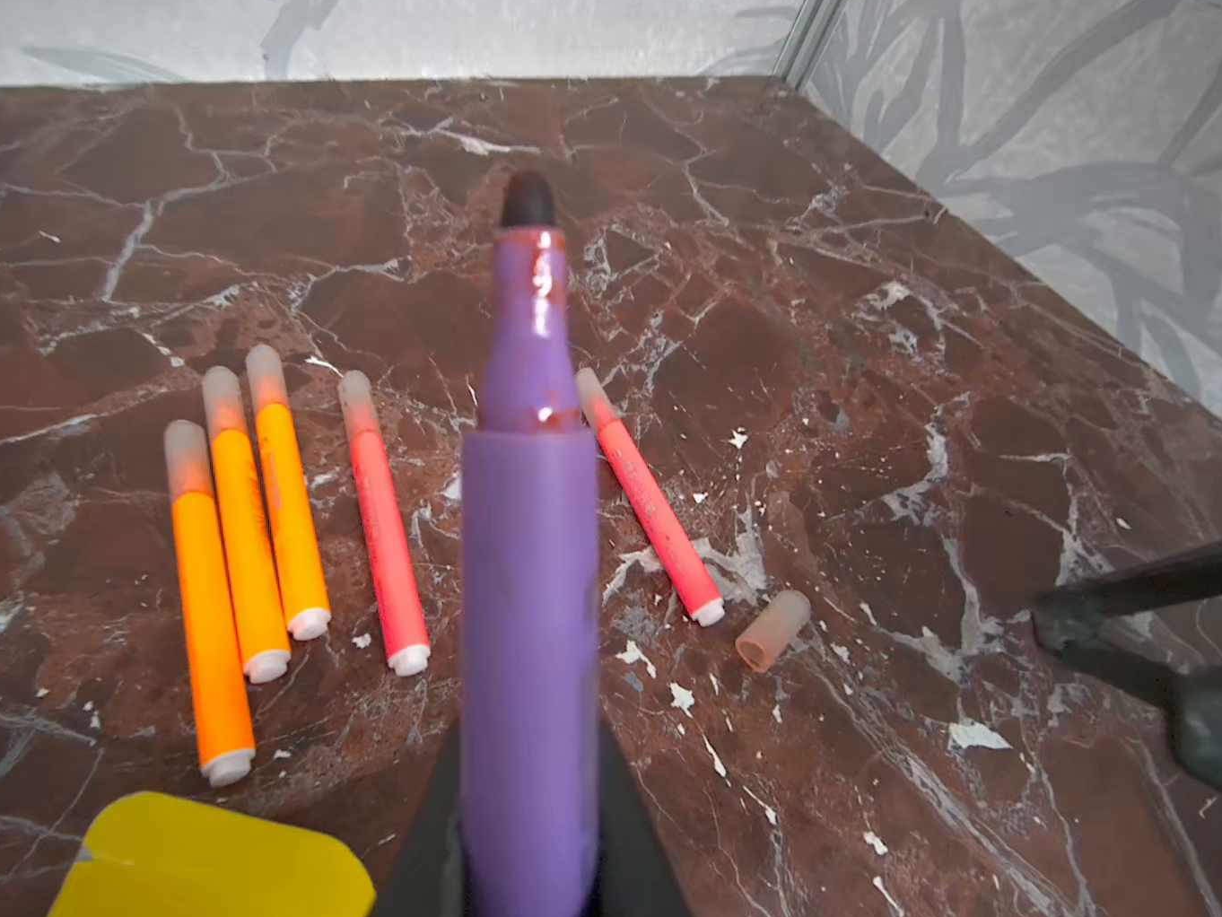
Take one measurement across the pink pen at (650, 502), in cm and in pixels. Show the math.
Real size ≈ 13.4 cm
Opposite edges: (581, 369), (714, 623)
Apparent size = √((714 − 581)² + (623 − 369)²) = 287 px
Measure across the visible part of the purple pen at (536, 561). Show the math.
Real size ≈ 1.4 cm
Opposite edges: (463, 561), (597, 561)
Apparent size = 597 − 463 = 134 px
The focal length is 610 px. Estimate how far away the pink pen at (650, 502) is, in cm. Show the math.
Depth = focal length × real size ÷ apparent size = 610 × 13.4 ÷ 287 = 28.5 cm
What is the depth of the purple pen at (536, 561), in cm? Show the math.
Depth = focal length × real size ÷ apparent size = 610 × 1.4 ÷ 134 = 6.4 cm
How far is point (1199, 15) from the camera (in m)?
0.470
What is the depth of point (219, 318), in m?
0.311
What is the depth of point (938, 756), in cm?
24.8
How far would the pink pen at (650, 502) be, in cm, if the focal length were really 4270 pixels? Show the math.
Depth = focal length × real size ÷ apparent size = 4270 × 13.4 ÷ 287 = 199.4 cm
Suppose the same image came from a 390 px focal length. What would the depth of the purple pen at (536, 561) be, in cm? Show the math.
Depth = focal length × real size ÷ apparent size = 390 × 1.4 ÷ 134 = 4.1 cm
